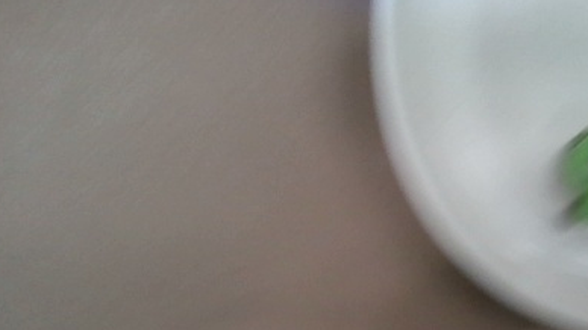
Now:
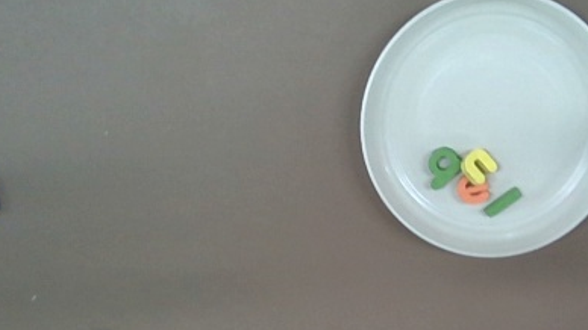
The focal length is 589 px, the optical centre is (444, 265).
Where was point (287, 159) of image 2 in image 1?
[256, 259]
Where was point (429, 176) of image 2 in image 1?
[569, 191]
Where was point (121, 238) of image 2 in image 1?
out of view
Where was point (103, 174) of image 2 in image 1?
out of view
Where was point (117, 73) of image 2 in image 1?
out of view
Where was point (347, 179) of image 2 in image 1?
[395, 256]
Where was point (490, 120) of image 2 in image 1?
out of view
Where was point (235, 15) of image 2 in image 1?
out of view
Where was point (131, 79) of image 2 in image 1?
out of view
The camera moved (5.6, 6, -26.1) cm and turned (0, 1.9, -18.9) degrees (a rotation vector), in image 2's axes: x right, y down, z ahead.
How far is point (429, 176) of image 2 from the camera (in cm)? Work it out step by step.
Same point in image 1: (569, 191)
Lens distortion: small
Corrected for the turn = (569, 191) rotated by (0, -1.9, 18.9) degrees = (566, 233)
Shift in x = 566 − 429 = 137 px
Pixels from centre = 566 − 444 = 122 px
Depth = (focal length × move right − pixels from centre × move ahead) ÷ shift = (589 × 5.6 − 122 × (-26.1)) ÷ 137 = (3298.4 − (-3184.2)) ÷ 137 = 6482.6 ÷ 137 = 47.3 cm
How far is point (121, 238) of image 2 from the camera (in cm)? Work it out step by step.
Same point in image 1: out of view, so can't triangulate
Depth by eye ≈ 49.9 cm
